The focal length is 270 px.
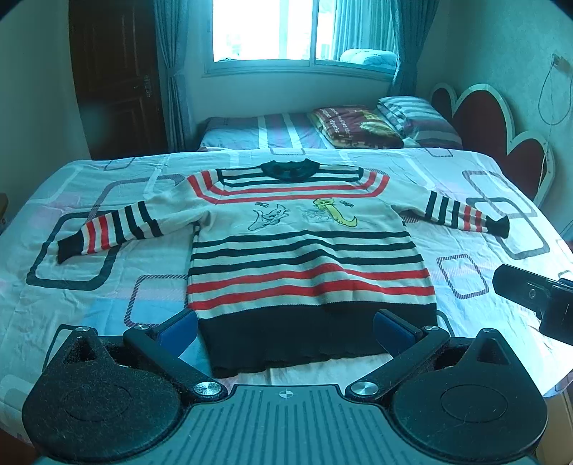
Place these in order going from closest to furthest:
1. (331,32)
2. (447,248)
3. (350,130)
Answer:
(447,248), (350,130), (331,32)

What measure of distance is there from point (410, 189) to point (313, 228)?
34.4 centimetres

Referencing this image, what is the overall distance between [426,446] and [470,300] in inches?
19.26

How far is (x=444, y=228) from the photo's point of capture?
0.558 meters

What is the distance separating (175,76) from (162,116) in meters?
0.411

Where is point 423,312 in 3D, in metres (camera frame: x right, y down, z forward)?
(0.221, 0.106, 0.392)

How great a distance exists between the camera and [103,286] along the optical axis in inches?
15.79

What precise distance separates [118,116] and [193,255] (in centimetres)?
216.0

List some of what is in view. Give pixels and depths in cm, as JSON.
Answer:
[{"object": "folded dark blanket", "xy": [355, 125], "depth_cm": 155.0}, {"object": "small striped sweater", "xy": [304, 243], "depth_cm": 48.6}, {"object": "bed sheet", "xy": [466, 172], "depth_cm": 76.7}]

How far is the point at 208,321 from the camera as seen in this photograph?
0.371 meters

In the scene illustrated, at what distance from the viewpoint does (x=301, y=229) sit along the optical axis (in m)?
0.525

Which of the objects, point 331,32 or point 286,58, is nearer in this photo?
point 286,58

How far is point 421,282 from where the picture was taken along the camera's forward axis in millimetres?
436

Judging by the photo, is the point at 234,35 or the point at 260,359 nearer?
the point at 260,359

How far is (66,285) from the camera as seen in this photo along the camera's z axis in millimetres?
390

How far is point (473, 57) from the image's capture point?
1.327 meters

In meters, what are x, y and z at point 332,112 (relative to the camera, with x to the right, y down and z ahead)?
(0.312, -0.957, 1.703)

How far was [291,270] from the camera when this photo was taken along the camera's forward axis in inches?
17.65
